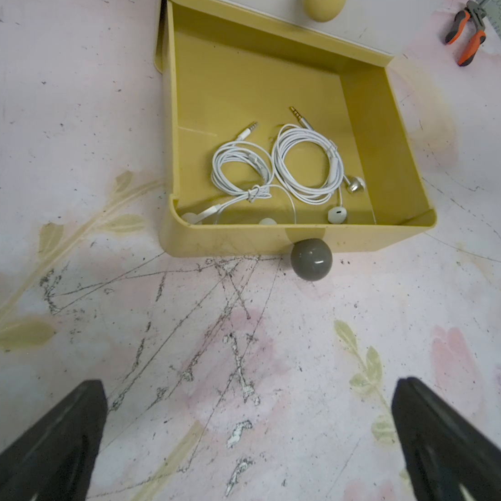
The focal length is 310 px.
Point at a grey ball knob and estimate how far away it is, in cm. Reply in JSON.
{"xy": [311, 252], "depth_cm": 20.6}
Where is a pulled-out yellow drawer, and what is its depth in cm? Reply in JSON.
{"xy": [238, 72], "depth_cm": 28.7}
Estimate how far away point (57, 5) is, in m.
0.253
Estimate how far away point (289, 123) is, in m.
0.291
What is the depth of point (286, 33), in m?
0.233
